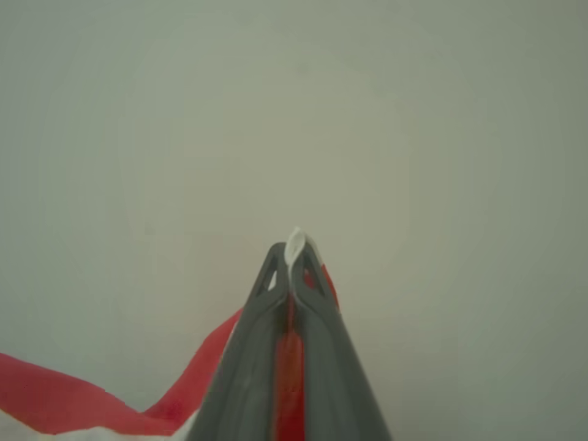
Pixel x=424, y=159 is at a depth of 31 cm.
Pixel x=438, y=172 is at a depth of 31 cm.
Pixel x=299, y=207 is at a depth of 39 cm.
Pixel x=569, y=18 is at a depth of 26 cm.
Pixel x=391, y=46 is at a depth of 30 cm.
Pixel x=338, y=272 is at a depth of 35 cm.
